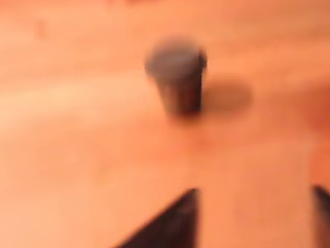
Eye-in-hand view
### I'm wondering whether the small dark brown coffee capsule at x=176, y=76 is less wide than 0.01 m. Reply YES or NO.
NO

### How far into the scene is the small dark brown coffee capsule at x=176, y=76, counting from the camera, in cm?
About 25.6 cm

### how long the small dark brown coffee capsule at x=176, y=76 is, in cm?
About 4.7 cm

